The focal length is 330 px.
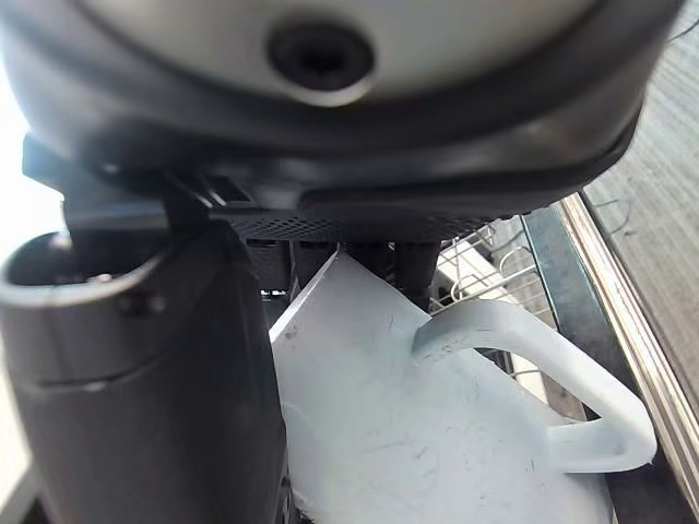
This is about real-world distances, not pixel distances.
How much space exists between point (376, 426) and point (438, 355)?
3.2 centimetres

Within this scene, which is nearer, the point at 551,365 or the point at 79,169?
the point at 79,169

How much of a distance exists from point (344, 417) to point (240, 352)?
49 millimetres

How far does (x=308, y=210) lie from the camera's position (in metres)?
0.068

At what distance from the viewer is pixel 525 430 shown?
125 mm

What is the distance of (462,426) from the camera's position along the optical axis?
11.4 cm

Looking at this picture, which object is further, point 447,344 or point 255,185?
point 447,344

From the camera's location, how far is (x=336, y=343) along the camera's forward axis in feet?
0.347

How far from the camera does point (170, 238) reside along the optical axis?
52 mm

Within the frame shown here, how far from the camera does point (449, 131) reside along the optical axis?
0.049 metres

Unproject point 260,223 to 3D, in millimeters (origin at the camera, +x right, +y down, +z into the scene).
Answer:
(-22, -13, 82)

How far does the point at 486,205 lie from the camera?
0.066 meters

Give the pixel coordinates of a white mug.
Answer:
[437, 438]

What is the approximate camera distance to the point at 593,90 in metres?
0.047

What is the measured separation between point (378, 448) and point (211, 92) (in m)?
0.098

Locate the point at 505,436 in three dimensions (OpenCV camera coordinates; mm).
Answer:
(56, 59, 120)

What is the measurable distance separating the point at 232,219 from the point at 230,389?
0.035 m

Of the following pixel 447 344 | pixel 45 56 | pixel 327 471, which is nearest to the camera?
pixel 45 56
